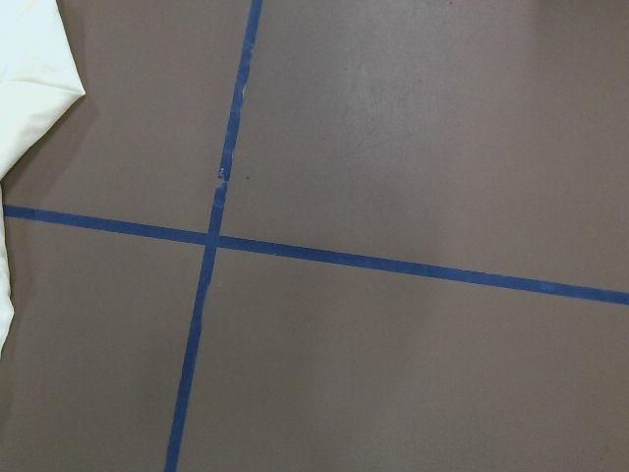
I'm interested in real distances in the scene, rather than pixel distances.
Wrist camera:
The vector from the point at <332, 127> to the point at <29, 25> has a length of 0.29 m.
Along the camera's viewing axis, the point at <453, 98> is 0.40 m out.
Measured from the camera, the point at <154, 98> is 0.40 m away.
